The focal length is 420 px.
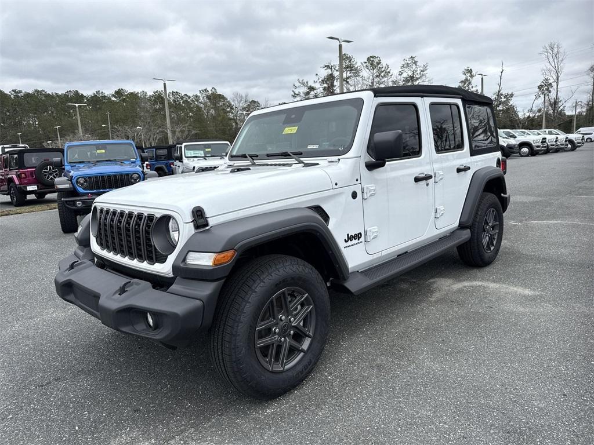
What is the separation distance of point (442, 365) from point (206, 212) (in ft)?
6.21

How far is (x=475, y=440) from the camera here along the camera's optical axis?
214cm

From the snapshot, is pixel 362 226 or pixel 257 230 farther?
pixel 362 226

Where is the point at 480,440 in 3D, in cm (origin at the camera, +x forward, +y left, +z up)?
(213, -94, -112)

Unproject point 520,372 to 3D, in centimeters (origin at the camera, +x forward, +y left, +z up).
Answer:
(272, -147, -98)

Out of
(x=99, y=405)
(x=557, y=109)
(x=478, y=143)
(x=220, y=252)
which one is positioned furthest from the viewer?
(x=557, y=109)

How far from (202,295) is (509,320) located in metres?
2.67

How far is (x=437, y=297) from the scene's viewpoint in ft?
13.3

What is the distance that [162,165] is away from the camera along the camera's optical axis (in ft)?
61.5

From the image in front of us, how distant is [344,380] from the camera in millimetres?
2727

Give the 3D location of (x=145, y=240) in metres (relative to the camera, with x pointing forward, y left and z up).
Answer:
(2.49, 0.91, -0.11)

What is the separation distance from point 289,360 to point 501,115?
5461cm

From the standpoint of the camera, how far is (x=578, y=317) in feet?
11.4

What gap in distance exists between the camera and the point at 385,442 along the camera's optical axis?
2.15 m

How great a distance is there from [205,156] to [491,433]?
43.5ft

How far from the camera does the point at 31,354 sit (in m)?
3.29

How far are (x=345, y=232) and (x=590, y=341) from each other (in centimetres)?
200

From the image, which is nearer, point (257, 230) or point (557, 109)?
point (257, 230)

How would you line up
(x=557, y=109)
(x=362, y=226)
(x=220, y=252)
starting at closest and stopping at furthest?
(x=220, y=252)
(x=362, y=226)
(x=557, y=109)

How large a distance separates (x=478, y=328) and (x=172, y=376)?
2.39 metres

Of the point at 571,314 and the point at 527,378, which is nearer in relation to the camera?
the point at 527,378

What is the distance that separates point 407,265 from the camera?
3.44 metres

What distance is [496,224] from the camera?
4895 mm
